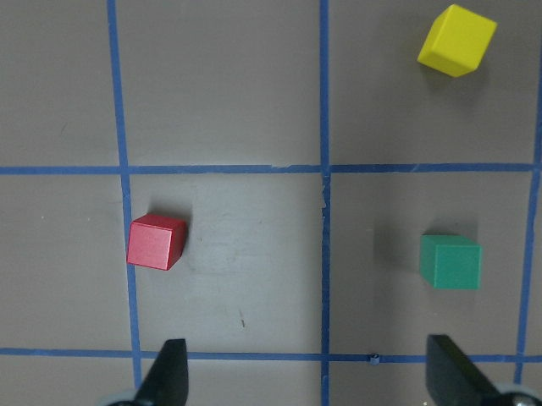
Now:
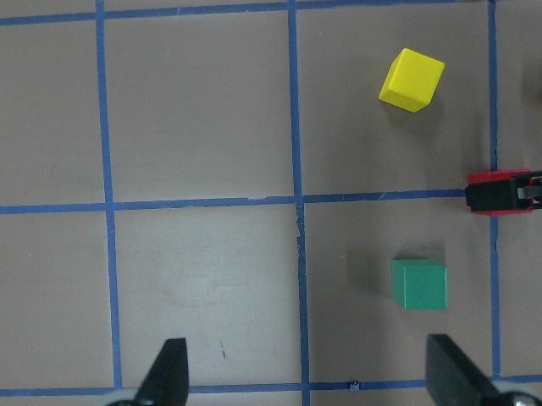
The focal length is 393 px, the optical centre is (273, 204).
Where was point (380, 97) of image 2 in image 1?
[419, 59]
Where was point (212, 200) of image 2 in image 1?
[234, 167]
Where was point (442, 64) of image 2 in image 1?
[494, 24]
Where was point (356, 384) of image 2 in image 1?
[377, 357]
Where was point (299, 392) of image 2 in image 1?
[318, 362]
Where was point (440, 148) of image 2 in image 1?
[483, 117]
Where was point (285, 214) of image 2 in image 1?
[311, 184]
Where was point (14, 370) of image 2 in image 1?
[32, 332]
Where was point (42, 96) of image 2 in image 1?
[51, 48]
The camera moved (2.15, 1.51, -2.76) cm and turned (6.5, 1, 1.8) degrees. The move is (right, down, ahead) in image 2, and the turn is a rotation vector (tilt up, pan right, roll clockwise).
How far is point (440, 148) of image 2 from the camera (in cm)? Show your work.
In image 1: (483, 117)
Lens distortion: small
Without the rotation = (483, 117) rotated by (-6.5, -1, -1.8) degrees = (468, 157)
Parallax in x = 468 − 440 = 28 px
Pixels from centre = 468 − 273 = 195 px
Depth = (focal length × move right − pixels from centre × move ahead) / parallax = (393 × 2.15 − 195 × (-2.76)) / 28 = (844.95 − (-538.2)) / 28 = 1383.15 / 28 = 49.4 cm
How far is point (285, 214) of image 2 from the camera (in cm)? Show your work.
In image 1: (311, 184)
Lens distortion: small
Without the rotation = (311, 184) rotated by (-6.5, -1, -1.8) degrees = (304, 228)
Parallax in x = 304 − 285 = 19 px
Pixels from centre = 304 − 273 = 31 px
Depth = (focal length × move right − pixels from centre × move ahead) / parallax = (393 × 2.15 − 31 × (-2.76)) / 19 = (844.95 − (-85.56)) / 19 = 930.51 / 19 = 49.0 cm
